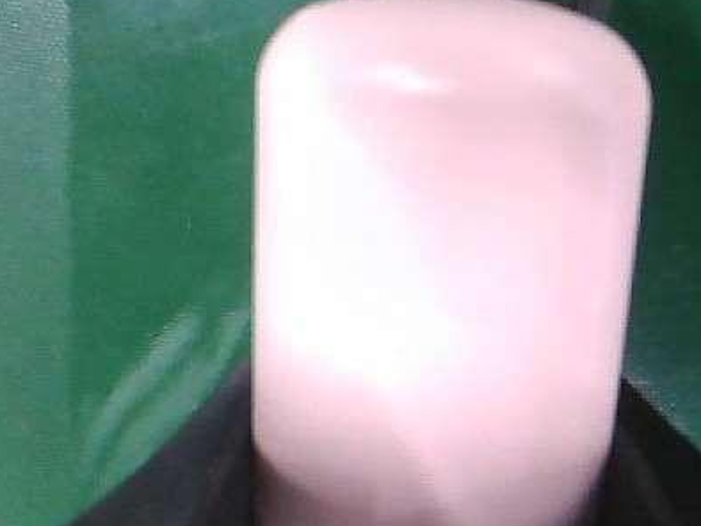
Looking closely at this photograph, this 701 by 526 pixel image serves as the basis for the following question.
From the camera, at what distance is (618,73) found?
93mm

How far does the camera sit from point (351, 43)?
0.093 m

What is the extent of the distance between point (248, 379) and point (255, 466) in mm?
11

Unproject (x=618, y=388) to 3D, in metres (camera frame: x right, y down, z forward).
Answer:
(0.034, 0.016, 0.110)

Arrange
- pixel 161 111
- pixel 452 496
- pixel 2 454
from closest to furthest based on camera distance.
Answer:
pixel 452 496, pixel 161 111, pixel 2 454

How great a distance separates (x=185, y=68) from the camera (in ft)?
0.596

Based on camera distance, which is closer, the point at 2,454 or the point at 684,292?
the point at 684,292

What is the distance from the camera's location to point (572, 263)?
94 mm

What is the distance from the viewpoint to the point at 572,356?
0.317 feet

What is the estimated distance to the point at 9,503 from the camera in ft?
0.784

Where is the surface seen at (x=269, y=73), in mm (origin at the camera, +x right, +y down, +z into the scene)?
(-9, -21, 99)

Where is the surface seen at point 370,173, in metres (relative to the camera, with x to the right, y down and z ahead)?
(0.002, -0.009, 0.091)

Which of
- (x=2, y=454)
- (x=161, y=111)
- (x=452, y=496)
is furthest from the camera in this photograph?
(x=2, y=454)

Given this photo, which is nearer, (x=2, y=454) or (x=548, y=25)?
(x=548, y=25)

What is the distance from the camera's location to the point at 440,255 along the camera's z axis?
0.300 ft

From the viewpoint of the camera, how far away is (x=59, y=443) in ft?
0.750

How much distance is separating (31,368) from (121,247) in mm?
42

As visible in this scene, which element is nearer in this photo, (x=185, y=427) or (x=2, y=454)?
(x=185, y=427)

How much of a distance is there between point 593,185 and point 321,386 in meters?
0.037

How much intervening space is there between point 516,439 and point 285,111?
44 mm

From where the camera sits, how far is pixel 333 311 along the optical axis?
9.7 cm

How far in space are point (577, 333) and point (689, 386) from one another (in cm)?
11.7
